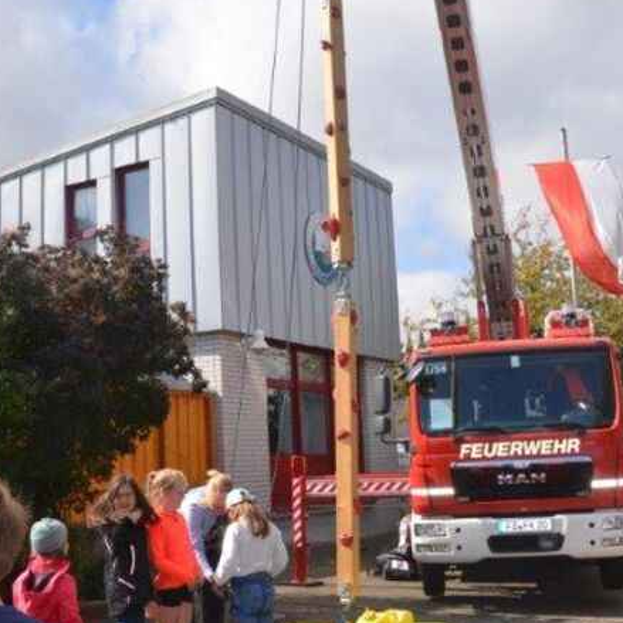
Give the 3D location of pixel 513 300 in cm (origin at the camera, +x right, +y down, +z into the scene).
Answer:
(264, -15, 1487)

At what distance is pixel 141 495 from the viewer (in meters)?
7.40

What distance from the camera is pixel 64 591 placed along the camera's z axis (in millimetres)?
6015

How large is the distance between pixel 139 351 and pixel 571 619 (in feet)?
17.0

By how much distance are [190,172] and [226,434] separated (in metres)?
4.18

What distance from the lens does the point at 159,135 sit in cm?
1827

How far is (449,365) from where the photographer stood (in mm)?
12543

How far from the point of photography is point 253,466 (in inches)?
717

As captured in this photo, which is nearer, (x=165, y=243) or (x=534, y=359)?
(x=534, y=359)

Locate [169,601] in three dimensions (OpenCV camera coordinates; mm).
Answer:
(-962, 1961, 7642)

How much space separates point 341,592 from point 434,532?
152 inches

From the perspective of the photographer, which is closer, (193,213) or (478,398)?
(478,398)

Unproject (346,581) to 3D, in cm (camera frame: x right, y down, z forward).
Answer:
(26, 200, 839)

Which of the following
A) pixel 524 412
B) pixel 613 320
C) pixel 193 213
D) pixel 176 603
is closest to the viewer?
pixel 176 603

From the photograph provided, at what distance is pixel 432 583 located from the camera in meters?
12.8

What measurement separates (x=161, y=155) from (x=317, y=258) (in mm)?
3772

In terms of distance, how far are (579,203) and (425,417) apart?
30.0 ft

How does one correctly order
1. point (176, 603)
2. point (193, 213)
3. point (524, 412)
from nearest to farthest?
1. point (176, 603)
2. point (524, 412)
3. point (193, 213)

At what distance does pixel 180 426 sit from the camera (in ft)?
54.6

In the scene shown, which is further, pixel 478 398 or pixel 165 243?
pixel 165 243

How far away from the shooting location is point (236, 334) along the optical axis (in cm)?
1775

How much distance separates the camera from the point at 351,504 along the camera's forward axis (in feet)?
28.3

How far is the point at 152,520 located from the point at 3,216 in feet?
44.2
